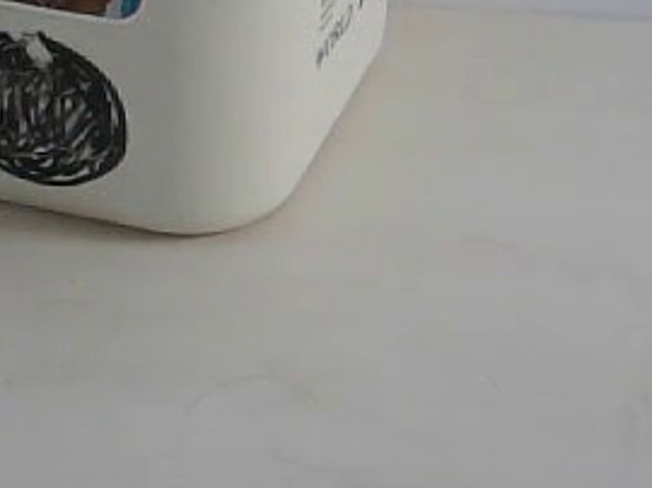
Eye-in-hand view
| farther from lens, the surface at (621, 126) or the surface at (97, 20) | surface at (621, 126) |
| 3D dist the surface at (42, 423) to the surface at (481, 414) (cm) | 14 |
| the surface at (481, 414) z-depth (cm) | 39 |
| camera-to-surface at (213, 30) distance (cm) | 41 |
| the surface at (80, 363) z-depth (cm) | 41 |
| the surface at (175, 387) camera distance (cm) | 40 |
